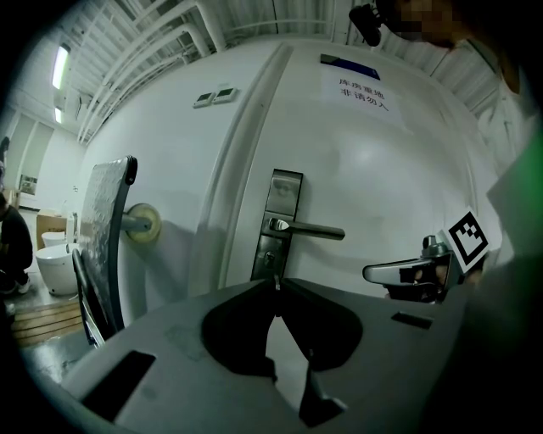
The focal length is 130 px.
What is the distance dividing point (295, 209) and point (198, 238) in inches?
10.26

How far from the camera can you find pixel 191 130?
382 millimetres

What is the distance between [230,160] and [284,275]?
1.043 feet

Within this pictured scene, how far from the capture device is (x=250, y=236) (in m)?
0.282

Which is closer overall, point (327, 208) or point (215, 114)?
point (327, 208)

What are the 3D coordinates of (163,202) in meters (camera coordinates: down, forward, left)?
(-0.049, 0.363, 0.380)

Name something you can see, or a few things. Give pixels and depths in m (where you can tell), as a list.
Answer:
- key (277, 285)
- lock plate (277, 225): 0.222 m

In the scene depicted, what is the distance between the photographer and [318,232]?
211mm

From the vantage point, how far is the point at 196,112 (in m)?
0.395

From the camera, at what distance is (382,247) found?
24.5 cm

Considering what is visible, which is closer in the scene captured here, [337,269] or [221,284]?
[337,269]

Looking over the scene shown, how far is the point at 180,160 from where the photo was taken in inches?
14.57

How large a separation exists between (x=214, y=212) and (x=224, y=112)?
368 mm

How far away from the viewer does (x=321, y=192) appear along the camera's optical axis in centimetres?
27.8

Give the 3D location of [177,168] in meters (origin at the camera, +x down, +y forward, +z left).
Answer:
(-0.166, 0.368, 0.329)

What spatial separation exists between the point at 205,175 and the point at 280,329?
459 millimetres

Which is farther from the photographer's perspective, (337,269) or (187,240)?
(187,240)

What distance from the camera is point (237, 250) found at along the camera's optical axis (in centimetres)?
28.3
